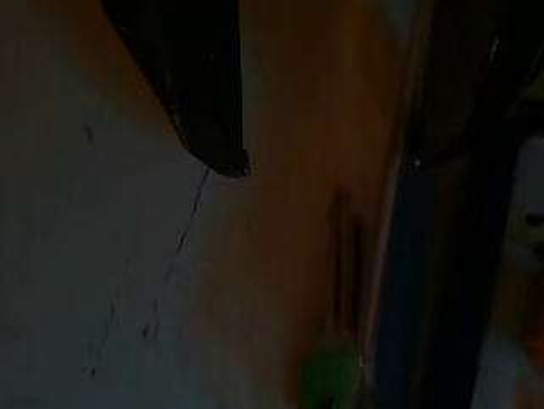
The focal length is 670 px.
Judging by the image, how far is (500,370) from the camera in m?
0.12

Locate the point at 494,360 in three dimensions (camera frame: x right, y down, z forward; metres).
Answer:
(0.041, 0.029, 0.123)

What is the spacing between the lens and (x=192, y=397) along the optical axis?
0.12 metres

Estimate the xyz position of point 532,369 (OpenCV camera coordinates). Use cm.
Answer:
(4.8, 3.0, 12.2)

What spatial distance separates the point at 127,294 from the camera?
5.05 inches

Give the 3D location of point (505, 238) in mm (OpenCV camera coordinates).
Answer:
(45, 7, 129)

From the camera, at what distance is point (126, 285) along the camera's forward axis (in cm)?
12.9

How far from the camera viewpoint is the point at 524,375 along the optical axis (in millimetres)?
122

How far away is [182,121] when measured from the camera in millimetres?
87

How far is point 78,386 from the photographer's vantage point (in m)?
0.12

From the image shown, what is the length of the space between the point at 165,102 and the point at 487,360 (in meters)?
0.08

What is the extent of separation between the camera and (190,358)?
0.12 m

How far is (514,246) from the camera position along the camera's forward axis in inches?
5.08
